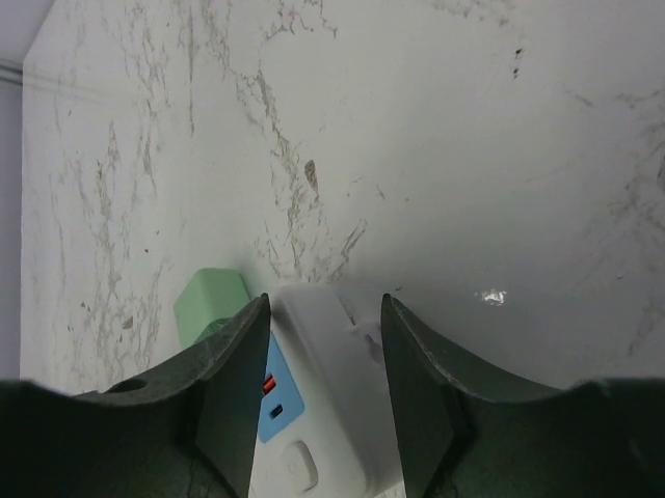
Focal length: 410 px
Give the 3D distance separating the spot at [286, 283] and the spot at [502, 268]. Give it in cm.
10.3 cm.

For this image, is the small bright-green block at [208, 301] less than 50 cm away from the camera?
Yes.

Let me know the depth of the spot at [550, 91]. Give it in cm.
11.6 cm.

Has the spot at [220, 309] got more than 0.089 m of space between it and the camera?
Yes.

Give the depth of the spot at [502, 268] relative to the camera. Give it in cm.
12.5 cm.

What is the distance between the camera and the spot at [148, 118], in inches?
12.3 in.

